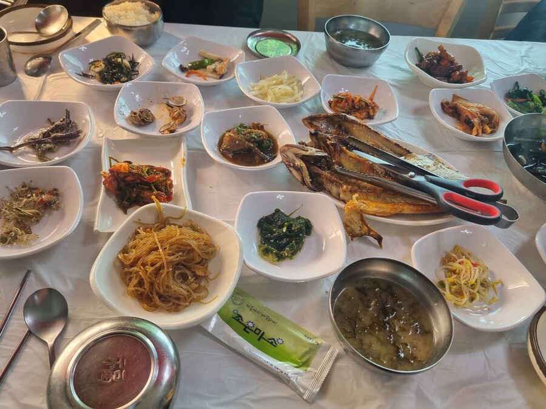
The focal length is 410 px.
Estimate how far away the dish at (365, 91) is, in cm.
71.1
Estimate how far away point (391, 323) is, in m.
0.418
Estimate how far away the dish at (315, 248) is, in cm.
49.8
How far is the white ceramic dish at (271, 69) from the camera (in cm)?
70.2
